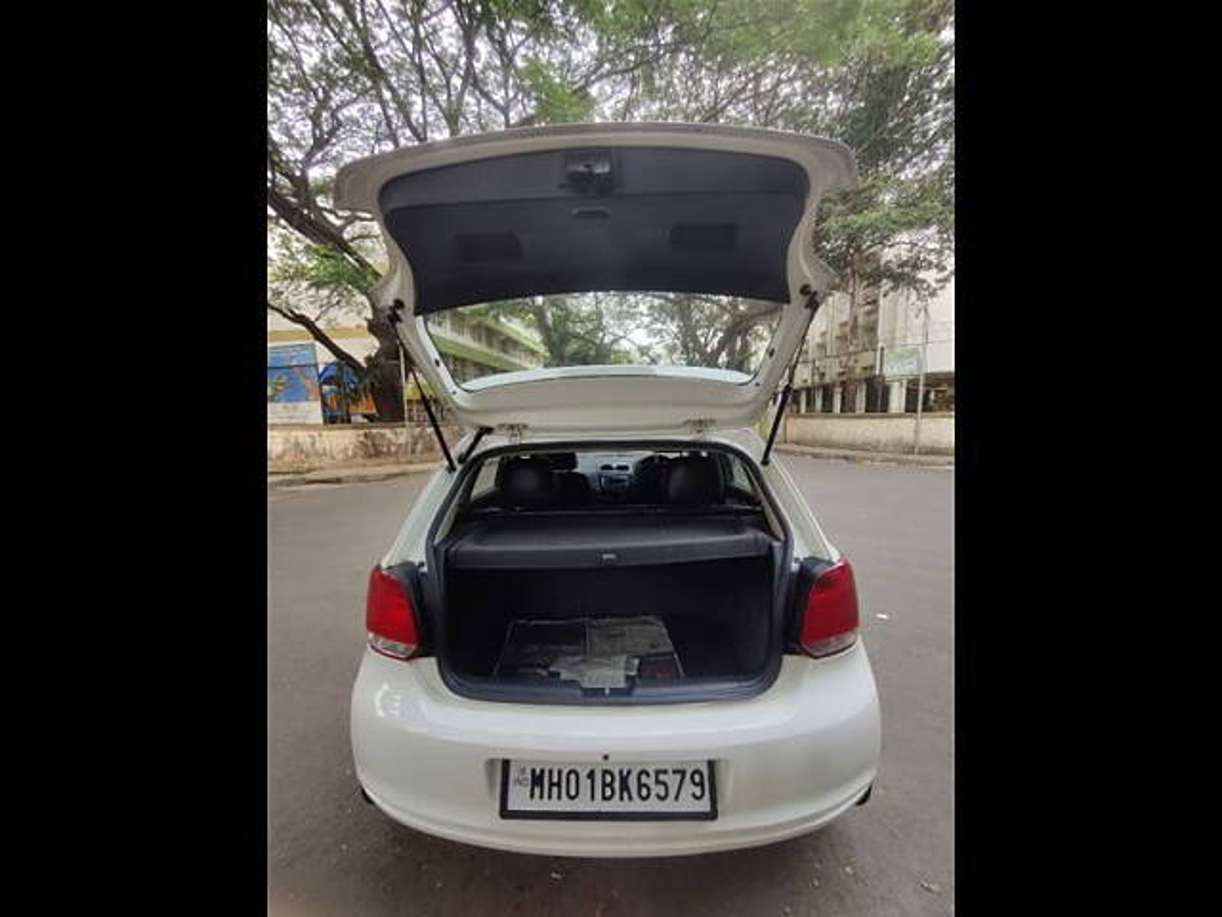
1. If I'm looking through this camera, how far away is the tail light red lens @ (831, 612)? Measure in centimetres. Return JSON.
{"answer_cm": 146.3}
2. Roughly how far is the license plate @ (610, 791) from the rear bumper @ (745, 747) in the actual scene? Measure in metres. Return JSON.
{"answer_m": 0.310}
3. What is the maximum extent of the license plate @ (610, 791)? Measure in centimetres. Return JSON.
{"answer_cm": 47.1}
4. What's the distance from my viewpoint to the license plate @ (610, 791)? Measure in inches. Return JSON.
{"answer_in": 51.5}
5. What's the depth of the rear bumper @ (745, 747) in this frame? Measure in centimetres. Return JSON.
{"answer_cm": 129.9}
